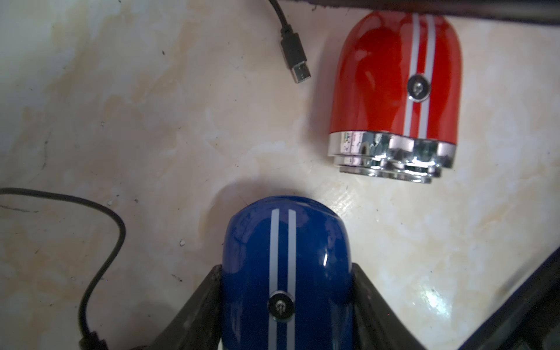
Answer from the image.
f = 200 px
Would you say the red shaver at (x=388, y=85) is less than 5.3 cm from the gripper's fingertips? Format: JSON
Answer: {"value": false}
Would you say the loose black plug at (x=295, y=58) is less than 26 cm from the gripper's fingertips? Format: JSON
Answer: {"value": true}
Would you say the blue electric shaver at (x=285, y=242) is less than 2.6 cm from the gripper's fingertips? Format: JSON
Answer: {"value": false}
